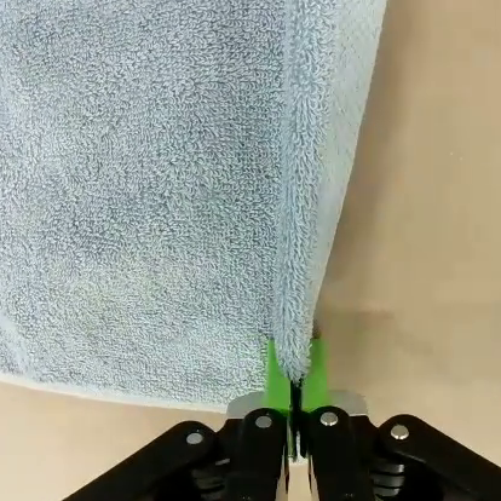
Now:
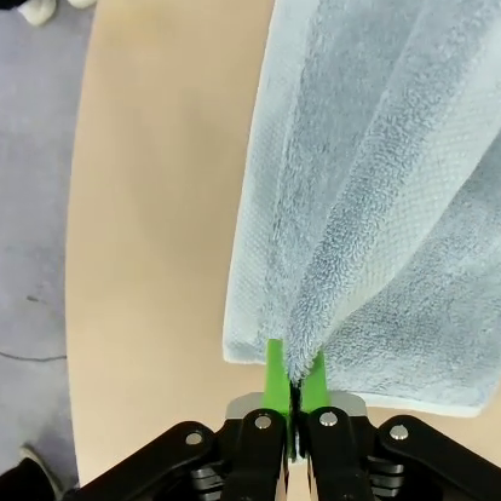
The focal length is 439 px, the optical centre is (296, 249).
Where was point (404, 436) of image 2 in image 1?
on the gripper
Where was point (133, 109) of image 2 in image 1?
out of view
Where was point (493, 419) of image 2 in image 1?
[27, 408]
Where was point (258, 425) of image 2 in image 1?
on the gripper
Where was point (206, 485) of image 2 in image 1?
on the gripper
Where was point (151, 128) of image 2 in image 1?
out of view
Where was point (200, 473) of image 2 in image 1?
on the gripper
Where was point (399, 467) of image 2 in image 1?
on the gripper
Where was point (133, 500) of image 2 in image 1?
on the gripper
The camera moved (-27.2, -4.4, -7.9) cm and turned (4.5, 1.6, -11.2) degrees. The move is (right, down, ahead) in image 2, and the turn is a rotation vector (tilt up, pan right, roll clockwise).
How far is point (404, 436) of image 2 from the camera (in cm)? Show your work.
In image 1: it moves with the camera, so can't triangulate
Depth by eye ≈ 9.7 cm
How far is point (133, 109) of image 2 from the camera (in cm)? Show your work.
In image 1: out of view, so can't triangulate
Depth by eye ≈ 21.1 cm
